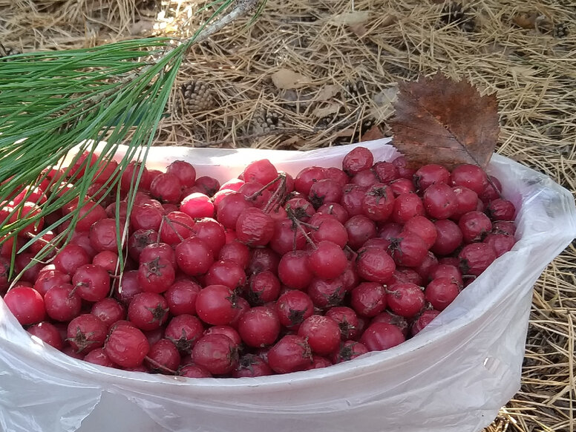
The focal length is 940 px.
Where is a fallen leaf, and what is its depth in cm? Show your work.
Location: (444, 122)
Edge pixels: (395, 112), (497, 133)
Span in the image = √((497 - 395)² + (133 - 112)²) = 104 px
True span ≈ 4.2 cm
Distance = focal length × true span / span in the image = 940 × 4.2 / 104 = 38.0 cm
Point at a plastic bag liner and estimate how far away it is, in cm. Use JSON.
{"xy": [247, 408], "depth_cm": 29.5}
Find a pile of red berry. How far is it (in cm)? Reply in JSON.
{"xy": [244, 263], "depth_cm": 33.5}
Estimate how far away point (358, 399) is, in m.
0.301
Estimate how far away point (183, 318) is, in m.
0.315
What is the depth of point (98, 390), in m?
0.300
